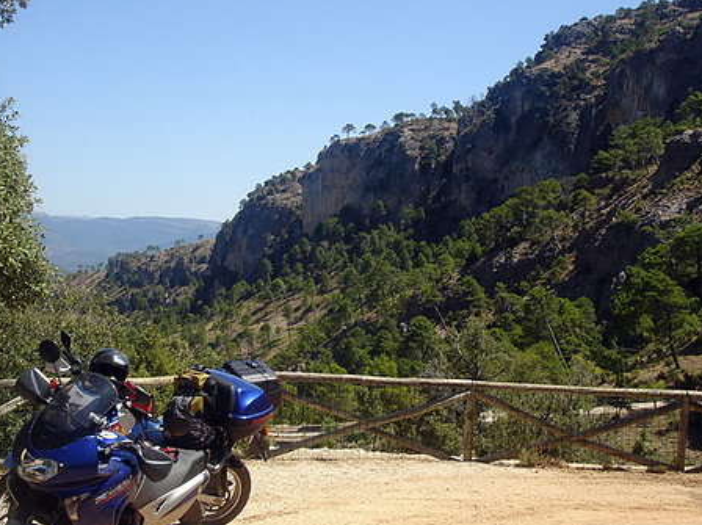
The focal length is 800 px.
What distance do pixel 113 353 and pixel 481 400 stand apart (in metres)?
4.94

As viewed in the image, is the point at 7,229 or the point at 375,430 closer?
the point at 7,229

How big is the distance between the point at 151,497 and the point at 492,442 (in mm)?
6900

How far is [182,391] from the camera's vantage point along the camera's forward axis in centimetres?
559

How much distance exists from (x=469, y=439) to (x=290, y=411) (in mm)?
5365

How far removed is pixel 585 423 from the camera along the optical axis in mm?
13858

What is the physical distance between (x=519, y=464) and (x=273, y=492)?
3.12 metres

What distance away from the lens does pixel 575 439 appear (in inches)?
351

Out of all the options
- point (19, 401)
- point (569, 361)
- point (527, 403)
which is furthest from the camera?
point (569, 361)

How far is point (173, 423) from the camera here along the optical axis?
182 inches

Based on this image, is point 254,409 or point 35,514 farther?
point 254,409

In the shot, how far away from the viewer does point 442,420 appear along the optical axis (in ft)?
54.3

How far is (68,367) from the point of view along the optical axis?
16.2 feet

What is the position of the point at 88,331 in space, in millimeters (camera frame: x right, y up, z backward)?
(-6815, -1793, -20548)

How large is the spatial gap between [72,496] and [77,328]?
17.1m

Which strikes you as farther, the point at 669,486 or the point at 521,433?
the point at 521,433

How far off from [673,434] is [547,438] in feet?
12.9

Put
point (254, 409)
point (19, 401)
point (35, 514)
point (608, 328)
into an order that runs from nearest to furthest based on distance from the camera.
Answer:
1. point (35, 514)
2. point (254, 409)
3. point (19, 401)
4. point (608, 328)

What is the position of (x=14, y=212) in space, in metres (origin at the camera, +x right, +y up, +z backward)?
(-2.67, 0.40, -6.31)

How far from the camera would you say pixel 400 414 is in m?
8.72

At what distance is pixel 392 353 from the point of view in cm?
7436

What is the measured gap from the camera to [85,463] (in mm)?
3899

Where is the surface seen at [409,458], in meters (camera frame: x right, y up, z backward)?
(0.68, -2.27, -9.20)
